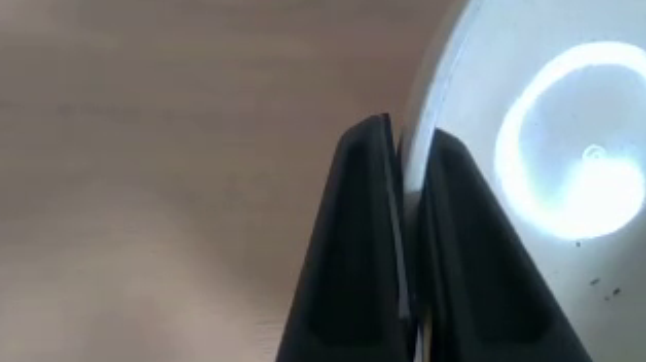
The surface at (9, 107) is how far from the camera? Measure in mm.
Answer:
164 millimeters
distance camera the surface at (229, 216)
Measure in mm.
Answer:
178 millimeters
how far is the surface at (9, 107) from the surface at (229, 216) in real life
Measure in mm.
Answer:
59 millimeters
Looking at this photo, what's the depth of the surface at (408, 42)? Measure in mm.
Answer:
207 millimeters
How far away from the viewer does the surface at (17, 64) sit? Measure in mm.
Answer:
166 millimeters
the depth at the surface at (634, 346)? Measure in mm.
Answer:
168 millimeters
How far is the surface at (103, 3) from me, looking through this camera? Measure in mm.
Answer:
175 millimeters
